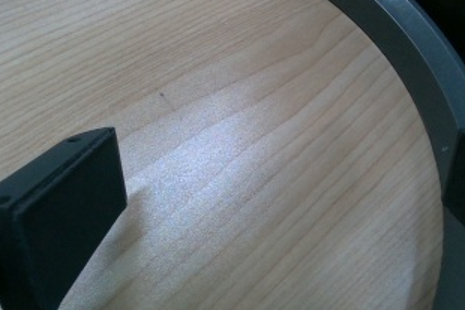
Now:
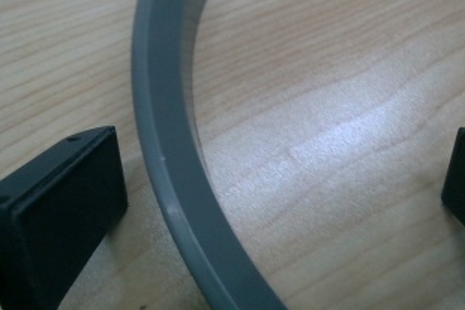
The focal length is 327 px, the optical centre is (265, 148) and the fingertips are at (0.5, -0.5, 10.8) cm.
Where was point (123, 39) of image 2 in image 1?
out of view
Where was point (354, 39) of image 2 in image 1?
[5, 146]
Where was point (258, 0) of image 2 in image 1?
out of view
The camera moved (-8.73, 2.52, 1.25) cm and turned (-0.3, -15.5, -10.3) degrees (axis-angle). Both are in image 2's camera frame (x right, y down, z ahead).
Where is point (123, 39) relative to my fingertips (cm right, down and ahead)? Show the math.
Same point in image 1: out of view, so can't triangulate
Depth ≈ 11.5 cm
Right of the camera = (x - centre x) · depth / focal length = (123 - 265) · 11.5 / 327 = -5.0 cm
Down from the camera = (y - centre y) · depth / focal length = (39 - 148) · 11.5 / 327 = -3.8 cm
From the fingertips = (right, down, depth) - fingertips = (-5.0, -3.8, 11.5) - (0.5, -0.5, 10.8) = (-5.5, -3.3, 0.7) cm
Between the fingers? no
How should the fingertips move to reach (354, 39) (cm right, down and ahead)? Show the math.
Same point in image 1: (5, 146)
Lens distortion: small
Without the rotation = (5, 146) rotated by (0.3, 15.5, 10.3) degrees = (130, 112)
Shift in x = 130 - 354 = -224 px
Pixels from centre = 130 - 265 = -135 px
Depth = (focal length · move right - pixels from centre · move ahead) / shift = (327 · (-8.73) - (-135) · 1.25) / (-224) = (-2854.71 - (-168.75)) / (-224) = -2685.96 / (-224) = 12.0 cm
Right of the camera = (x - centre x) · depth / focal length = (354 - 265) · 12.0 / 327 = 3.3 cm
Down from the camera = (y - centre y) · depth / focal length = (39 - 148) · 12.0 / 327 = -4.0 cm
From the fingertips = (right, down, depth) - fingertips = (3.3, -4.0, 12.0) - (0.5, -0.5, 10.8) = (2.8, -3.5, 1.2) cm
Between the fingers? no
